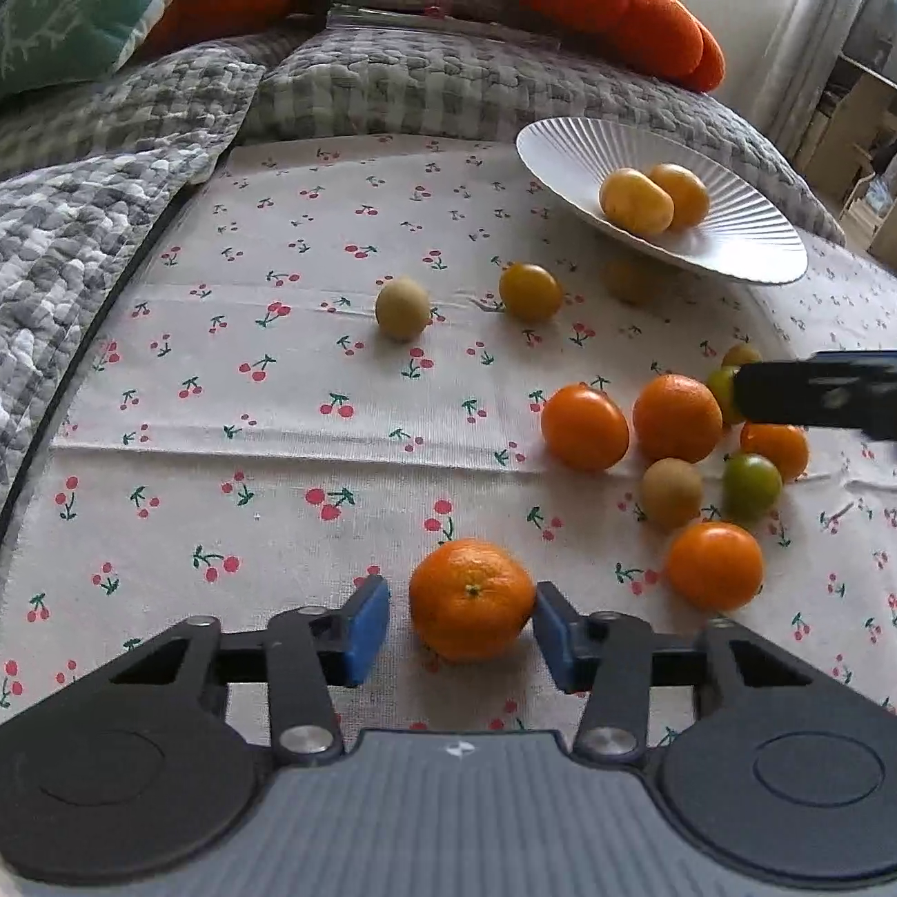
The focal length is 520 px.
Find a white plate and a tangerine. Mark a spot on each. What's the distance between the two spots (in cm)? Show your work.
White plate: at (744, 241), depth ≈ 29.5 cm
Tangerine: at (472, 599), depth ≈ 13.5 cm
Gap in the image plane ≈ 27.9 cm
Depth gap = 29.5 − 13.5 = 16.0 cm
Straight-line distance = √(gap in the image plane² + depth gap²) = √(27.9² + 16.0²) = 32.2 cm
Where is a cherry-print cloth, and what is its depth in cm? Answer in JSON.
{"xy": [250, 452], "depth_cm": 18.4}
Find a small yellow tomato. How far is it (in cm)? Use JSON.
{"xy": [633, 201], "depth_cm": 26.7}
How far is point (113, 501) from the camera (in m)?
0.17
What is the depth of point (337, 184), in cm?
29.3
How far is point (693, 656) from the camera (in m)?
0.09
